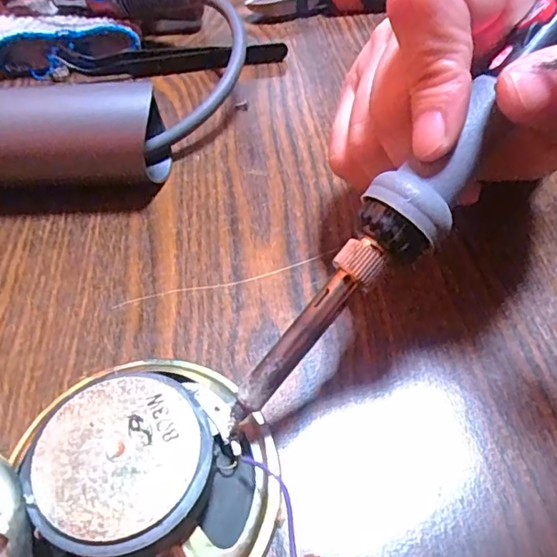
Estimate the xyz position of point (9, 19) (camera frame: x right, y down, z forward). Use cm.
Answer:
(-14.1, -13.6, 28.0)

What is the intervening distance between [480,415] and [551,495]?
2.6 cm

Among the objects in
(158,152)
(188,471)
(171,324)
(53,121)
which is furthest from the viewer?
(158,152)

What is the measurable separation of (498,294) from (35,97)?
18.6cm

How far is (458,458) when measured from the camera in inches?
5.94

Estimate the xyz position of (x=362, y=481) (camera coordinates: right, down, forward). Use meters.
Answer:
(0.023, 0.055, 0.149)

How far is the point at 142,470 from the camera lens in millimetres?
125

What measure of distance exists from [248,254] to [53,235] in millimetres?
77

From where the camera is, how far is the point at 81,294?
0.19 meters

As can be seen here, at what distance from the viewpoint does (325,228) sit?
0.21m

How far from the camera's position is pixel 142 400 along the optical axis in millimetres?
137

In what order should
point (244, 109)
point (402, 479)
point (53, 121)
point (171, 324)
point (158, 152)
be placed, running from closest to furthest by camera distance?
point (402, 479) → point (171, 324) → point (53, 121) → point (158, 152) → point (244, 109)

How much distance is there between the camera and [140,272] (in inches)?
7.74

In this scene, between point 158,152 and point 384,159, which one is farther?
point 158,152

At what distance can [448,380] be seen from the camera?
165 millimetres

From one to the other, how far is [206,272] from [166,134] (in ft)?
0.24

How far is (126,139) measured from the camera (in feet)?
0.68

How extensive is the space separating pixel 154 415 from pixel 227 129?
0.513 ft

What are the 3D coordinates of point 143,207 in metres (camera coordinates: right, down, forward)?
(-0.054, -0.029, 0.217)

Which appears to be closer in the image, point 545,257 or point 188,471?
point 188,471

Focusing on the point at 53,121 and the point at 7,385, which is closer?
the point at 7,385

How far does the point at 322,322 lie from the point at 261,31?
0.23 metres

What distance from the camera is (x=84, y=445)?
0.424 ft
